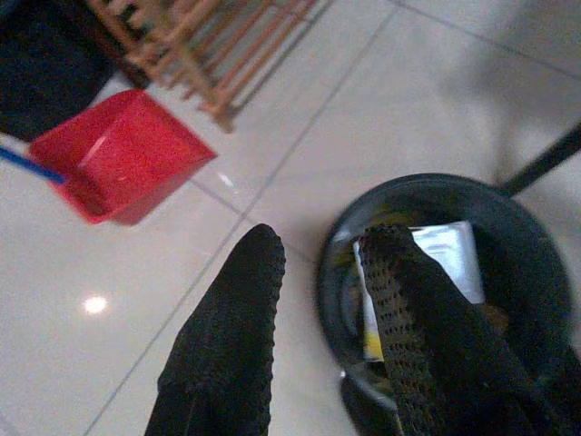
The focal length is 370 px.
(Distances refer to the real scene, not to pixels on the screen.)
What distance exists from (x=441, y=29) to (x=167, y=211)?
0.653m

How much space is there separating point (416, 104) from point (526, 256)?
15.73 inches

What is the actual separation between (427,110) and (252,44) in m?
0.377

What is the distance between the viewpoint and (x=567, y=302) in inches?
13.80

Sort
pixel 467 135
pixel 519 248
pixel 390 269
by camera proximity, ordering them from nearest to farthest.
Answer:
1. pixel 390 269
2. pixel 519 248
3. pixel 467 135

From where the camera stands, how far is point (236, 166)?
72.2cm

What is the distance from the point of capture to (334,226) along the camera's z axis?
426 mm

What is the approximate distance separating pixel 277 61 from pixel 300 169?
0.247m

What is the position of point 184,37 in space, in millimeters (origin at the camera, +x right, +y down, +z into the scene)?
(-145, -240, 487)

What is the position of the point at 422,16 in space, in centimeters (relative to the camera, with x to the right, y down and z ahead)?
(26.2, -40.9, 74.4)

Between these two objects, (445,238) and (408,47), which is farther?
(408,47)

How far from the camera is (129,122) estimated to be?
76.3cm

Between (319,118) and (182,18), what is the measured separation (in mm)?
322

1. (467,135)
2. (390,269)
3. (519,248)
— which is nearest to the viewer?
(390,269)

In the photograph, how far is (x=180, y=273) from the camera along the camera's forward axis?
0.682 metres

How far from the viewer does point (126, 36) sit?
2.065 ft

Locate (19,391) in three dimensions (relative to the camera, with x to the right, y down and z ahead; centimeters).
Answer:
(-49.8, 31.6, 66.5)

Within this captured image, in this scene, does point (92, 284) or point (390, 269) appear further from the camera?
point (92, 284)

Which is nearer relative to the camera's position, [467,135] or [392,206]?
[392,206]

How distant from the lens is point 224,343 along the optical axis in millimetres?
62

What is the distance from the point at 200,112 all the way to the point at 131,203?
0.240 m

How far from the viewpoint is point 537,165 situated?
48.1cm

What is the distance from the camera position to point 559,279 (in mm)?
359
